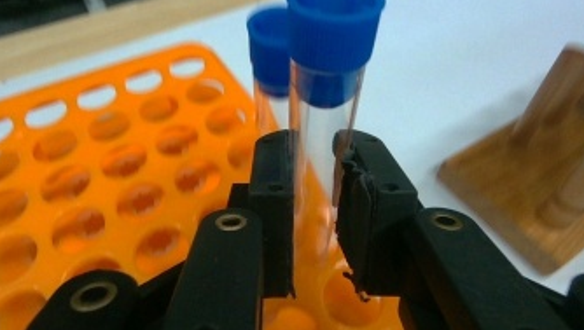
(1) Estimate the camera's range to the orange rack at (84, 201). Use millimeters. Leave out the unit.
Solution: 137
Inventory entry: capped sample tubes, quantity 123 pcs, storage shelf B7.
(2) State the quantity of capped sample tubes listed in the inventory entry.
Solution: The inventory entry lists 123 pcs of capped sample tubes.
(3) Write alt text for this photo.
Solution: A black gripper holds a clear capped tube over a rack with round holes, with a wooden object off to the right.
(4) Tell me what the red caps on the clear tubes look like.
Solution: The caps on the clear tubes are blue, not red.
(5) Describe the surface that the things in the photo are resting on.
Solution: A white tabletop or covering.
